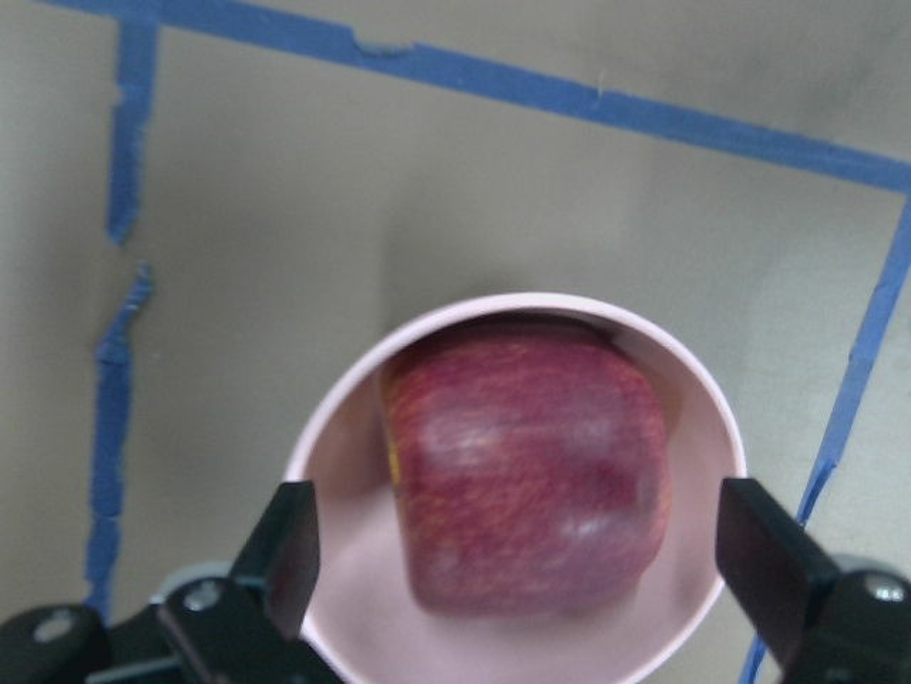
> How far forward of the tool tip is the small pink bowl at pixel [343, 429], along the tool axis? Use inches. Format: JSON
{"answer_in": 0.6}
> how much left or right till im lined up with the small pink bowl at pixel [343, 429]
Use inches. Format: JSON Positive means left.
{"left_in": 1.7}
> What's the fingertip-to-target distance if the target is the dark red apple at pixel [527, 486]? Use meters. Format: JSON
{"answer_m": 0.007}
